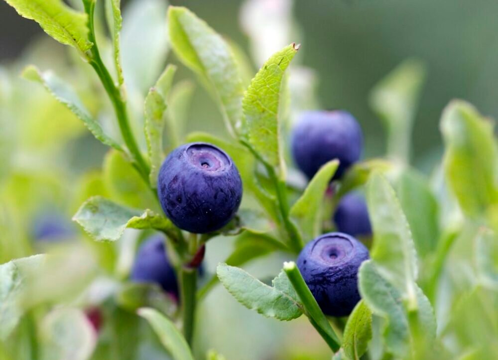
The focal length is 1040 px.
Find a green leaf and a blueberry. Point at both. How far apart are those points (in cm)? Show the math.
Green leaf: pixel (392, 239), depth ≈ 9.2 cm
Blueberry: pixel (199, 187), depth ≈ 9.9 cm
Difference across the image ≈ 1.8 cm
Depth difference = 9.9 − 9.2 = 0.7 cm
Total distance = √(difference across the image² + depth difference²) = √(1.8² + 0.7²) = 1.9 cm
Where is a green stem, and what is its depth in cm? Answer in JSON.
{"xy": [311, 306], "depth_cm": 9.6}
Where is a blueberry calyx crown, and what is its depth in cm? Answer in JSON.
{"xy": [207, 157], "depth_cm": 10.0}
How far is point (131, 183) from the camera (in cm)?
12.2
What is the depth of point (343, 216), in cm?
12.4
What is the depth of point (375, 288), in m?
0.092
